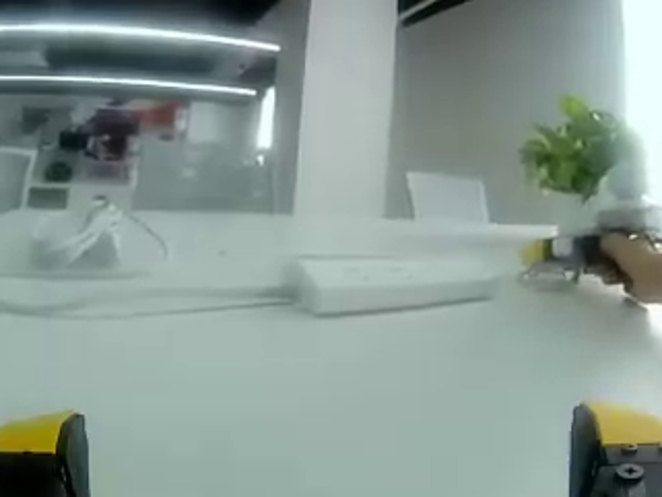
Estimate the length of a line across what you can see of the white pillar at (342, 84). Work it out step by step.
Physical span ≈ 82.2 cm
Endpoints: (278, 81), (393, 88)
Span in pixels = √((393 − 278)² + (88 − 81)²) = 115 px
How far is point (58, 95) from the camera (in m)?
3.564
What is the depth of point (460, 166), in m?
2.764
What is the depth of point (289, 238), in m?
0.738
